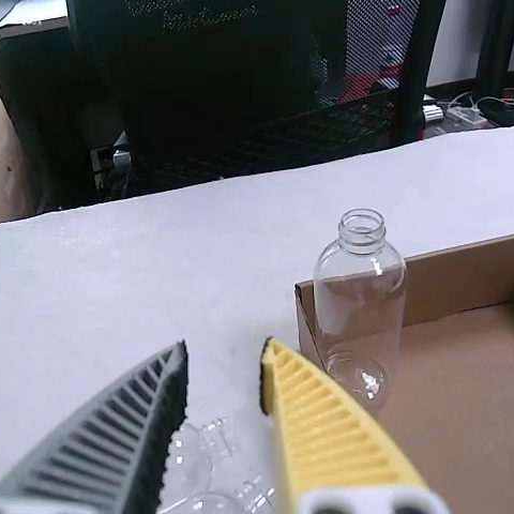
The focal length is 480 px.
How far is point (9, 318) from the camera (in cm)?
34.7
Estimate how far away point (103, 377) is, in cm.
29.7
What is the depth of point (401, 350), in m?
0.286
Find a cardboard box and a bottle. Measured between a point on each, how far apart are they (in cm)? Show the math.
Cardboard box: at (474, 411), depth ~ 25.1 cm
Bottle: at (360, 272), depth ~ 20.3 cm
Difference across the image ~ 10.3 cm
Depth difference = 25.1 - 20.3 = 4.8 cm
Straight-line distance = sqrt(difference across the image**2 + depth difference**2) = sqrt(10.3**2 + 4.8**2) = 11.4 cm
